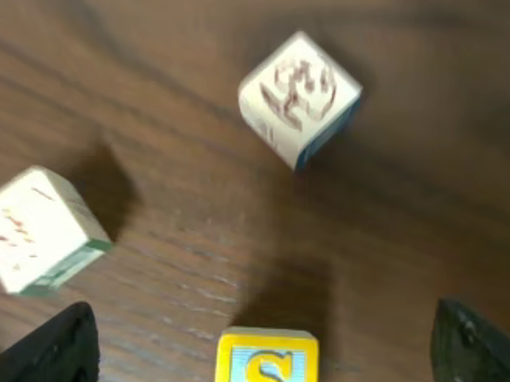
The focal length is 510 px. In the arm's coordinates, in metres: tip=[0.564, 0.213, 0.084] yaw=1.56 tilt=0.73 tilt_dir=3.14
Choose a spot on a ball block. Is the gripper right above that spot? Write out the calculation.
Ball block: at (39, 237)
Going straight down, the gripper lands at: (256, 334)
Error right in the picture ≈ -0.069 m
Error up in the picture ≈ 0.027 m
Picture right, in the arm's axes = (cos(yaw), sin(yaw)) = (cos(1.56), sin(1.56)) = (0.011, 1.000)
Picture up, in the arm's axes = (-sin(yaw), cos(yaw)) = (-1.000, 0.011)
Move = error right * picture right + error up * picture up = -0.069 * (0.011, 1.000) + 0.027 * (-1.000, 0.011) = (-0.028, -0.069) m
New position = tip + move = (0.564, 0.213) + (-0.028, -0.069) = (0.536, 0.144) m
Length of the move = sqrt((-0.028)^2 + (-0.069)^2) = 0.074 m
Lined up (within 0.02 m)? 0.074 >= 0.02, so no
